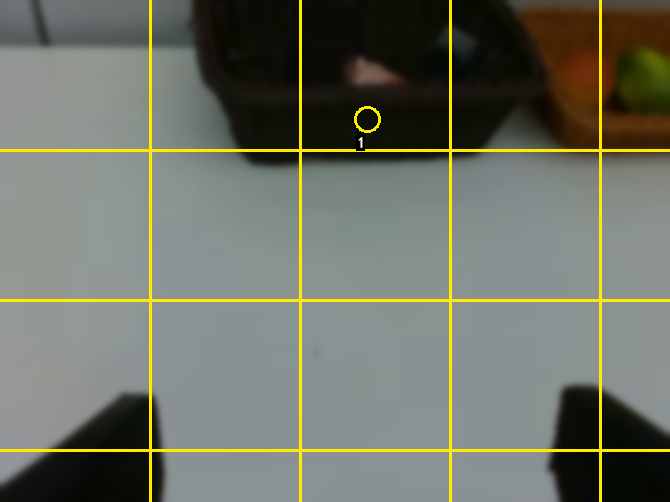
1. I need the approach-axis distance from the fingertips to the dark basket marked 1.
17.0 inches
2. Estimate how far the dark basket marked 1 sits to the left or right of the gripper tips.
0.8 inches to the right
